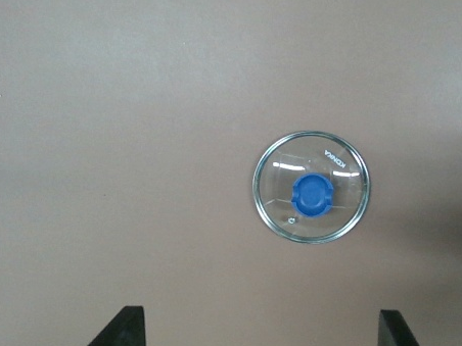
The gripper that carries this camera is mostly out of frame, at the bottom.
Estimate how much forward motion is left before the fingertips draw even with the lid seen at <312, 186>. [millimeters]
The along-axis distance from the fingertips to the lid seen at <312, 186> works out to 373 millimeters.
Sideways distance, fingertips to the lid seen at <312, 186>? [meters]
I need to move sideways to line up with the lid seen at <312, 186>, and the move is 0.043 meters right.
